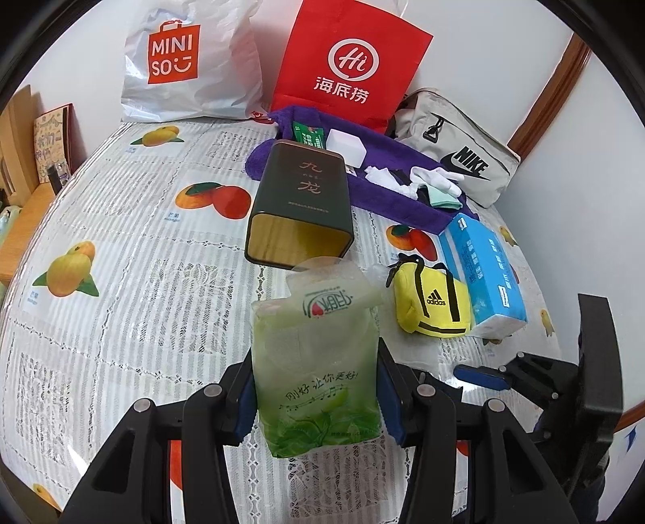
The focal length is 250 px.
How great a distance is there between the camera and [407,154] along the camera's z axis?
0.423 m

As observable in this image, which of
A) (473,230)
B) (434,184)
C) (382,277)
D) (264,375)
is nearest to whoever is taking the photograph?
(264,375)

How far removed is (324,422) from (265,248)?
142 mm

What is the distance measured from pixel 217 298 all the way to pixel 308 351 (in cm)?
12.7

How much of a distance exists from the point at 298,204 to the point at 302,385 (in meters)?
0.133

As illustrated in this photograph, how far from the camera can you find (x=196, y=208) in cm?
22.3

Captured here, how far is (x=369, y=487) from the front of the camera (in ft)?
0.449

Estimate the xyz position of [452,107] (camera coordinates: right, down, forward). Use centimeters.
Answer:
(28.2, -36.4, 37.0)

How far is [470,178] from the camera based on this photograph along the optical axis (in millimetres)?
445

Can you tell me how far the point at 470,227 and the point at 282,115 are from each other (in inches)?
12.40

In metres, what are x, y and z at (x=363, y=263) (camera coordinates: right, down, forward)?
(0.047, -0.017, 0.254)

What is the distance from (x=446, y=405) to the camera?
0.221ft

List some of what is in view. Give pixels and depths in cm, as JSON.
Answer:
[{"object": "green tissue pack", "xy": [317, 363], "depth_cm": 8.4}, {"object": "blue tissue box", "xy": [487, 273], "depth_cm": 23.5}, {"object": "tablecloth", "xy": [120, 342], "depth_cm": 13.6}]

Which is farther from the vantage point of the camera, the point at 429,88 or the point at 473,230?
the point at 429,88

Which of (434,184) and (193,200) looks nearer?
(193,200)

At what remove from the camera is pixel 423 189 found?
382 millimetres

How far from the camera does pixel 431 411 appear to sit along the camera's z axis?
2.58 inches

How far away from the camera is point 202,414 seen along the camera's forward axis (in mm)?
64
